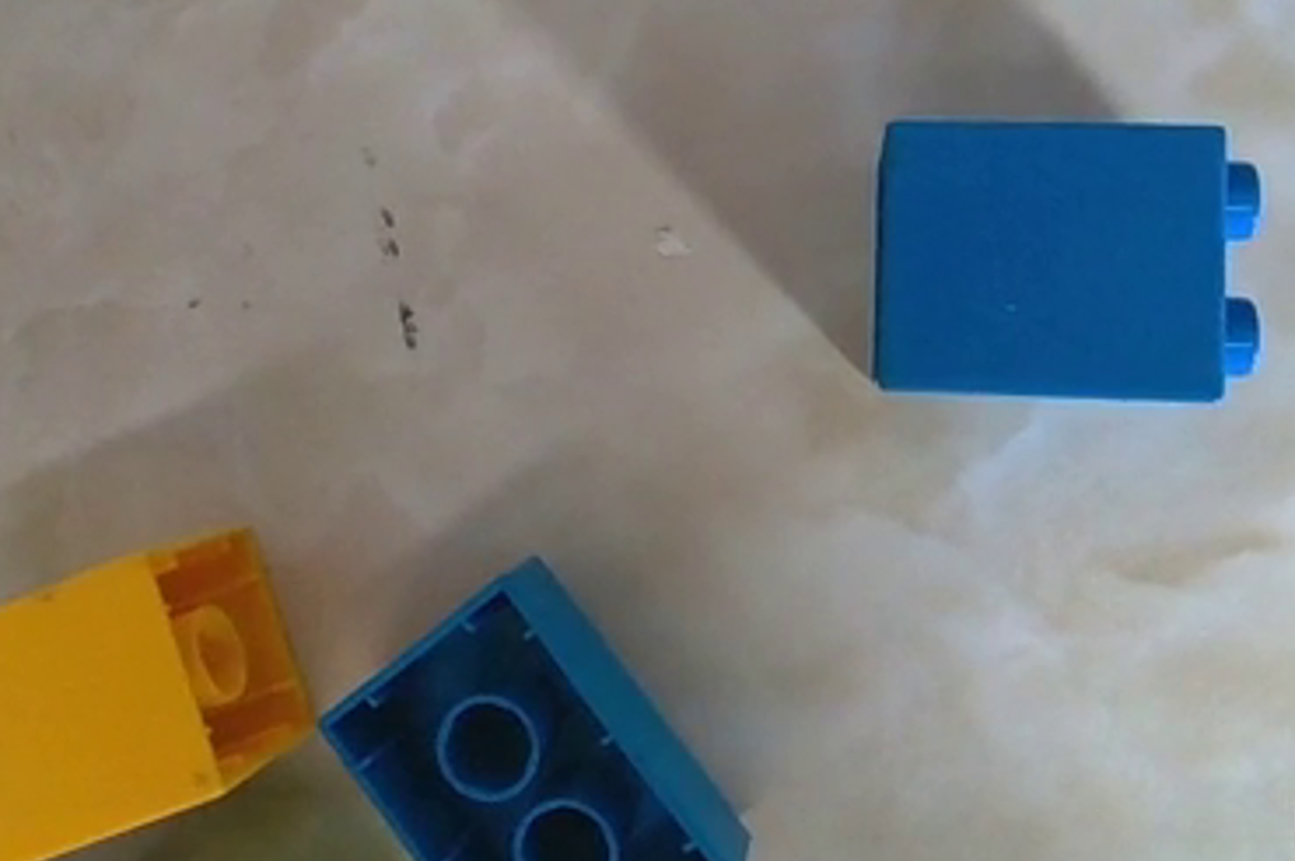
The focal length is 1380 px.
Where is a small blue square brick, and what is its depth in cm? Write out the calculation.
Pixel: (1058, 260)
Edges: (875, 257), (1228, 265)
Apparent size = sqrt((1228 - 875)^2 + (265 - 257)^2) = 353 px
Real size ≈ 3.9 cm
Depth = focal length * real size / apparent size = 1380 * 3.9 / 353 = 15.2 cm
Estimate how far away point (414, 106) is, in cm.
20.3
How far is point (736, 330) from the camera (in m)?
0.194
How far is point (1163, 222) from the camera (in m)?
0.155
